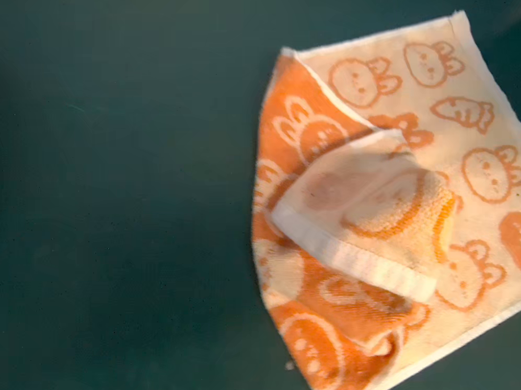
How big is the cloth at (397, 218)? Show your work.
Physical size ≈ 24.5 cm
Endpoints: (301, 52), (468, 341)
Size in the image = sqrt((468 - 301)^2 + (341 - 52)^2) = 334 px
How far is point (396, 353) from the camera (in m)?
0.231
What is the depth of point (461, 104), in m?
0.310
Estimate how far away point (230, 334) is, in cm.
22.3
